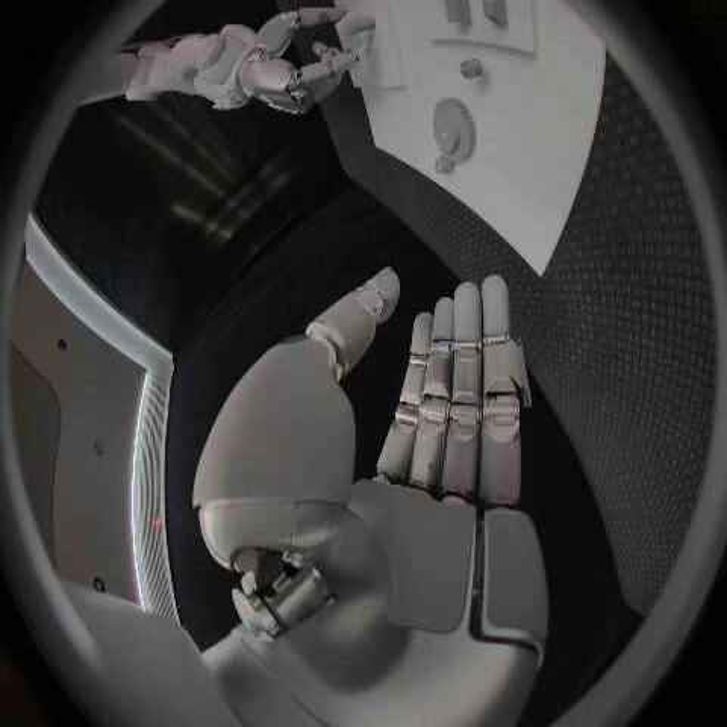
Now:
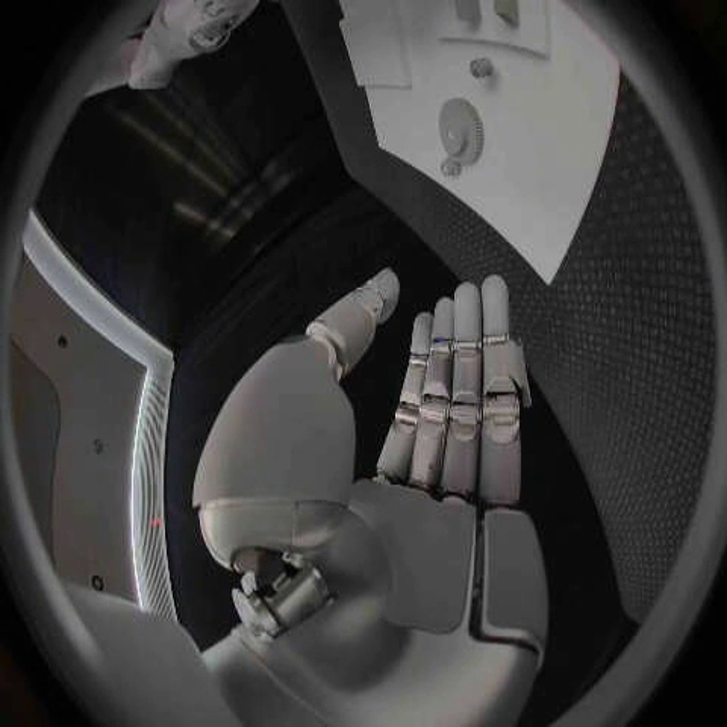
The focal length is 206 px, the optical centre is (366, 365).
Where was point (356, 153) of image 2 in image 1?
[353, 153]
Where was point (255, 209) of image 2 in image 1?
[252, 210]
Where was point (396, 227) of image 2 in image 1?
[393, 226]
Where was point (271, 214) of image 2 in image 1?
[270, 214]
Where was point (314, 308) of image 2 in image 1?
[313, 308]
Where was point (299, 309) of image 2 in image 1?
[298, 309]
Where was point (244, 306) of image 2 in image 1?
[243, 307]
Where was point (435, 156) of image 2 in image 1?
[429, 155]
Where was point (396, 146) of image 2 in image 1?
[391, 145]
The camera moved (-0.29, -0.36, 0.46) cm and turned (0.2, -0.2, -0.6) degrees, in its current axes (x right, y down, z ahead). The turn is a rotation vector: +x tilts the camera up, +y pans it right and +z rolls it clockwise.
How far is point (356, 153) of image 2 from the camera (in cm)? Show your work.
Same point in image 1: (353, 153)
Lens distortion: small
Without the rotation = (353, 153) rotated by (-0.2, 0.2, 0.6) degrees = (356, 154)
Shift in y = 154 - 153 = 1 px, too small to triangulate
Depth by eye ≈ 47.2 cm
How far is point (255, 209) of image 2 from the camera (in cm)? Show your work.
Same point in image 1: (252, 210)
Lens distortion: too large to triangulate
Depth by eye ≈ 123.5 cm
